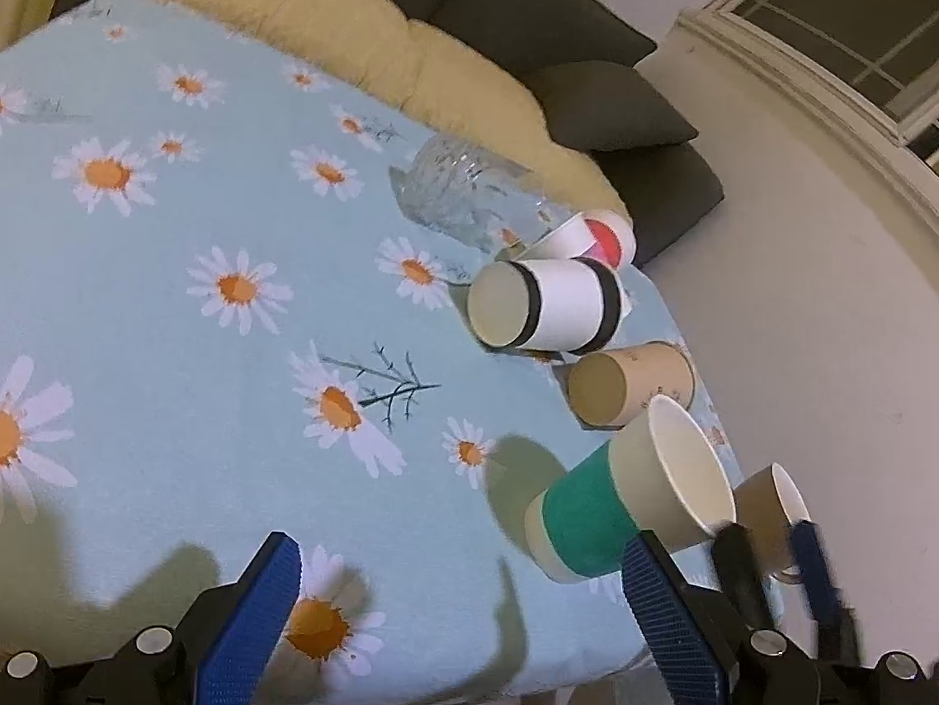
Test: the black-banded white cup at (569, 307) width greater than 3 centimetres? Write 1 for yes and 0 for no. 1
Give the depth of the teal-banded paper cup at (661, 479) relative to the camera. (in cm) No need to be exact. Approximately 20 centimetres.
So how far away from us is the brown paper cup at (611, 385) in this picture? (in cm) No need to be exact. 34 centimetres from the camera.
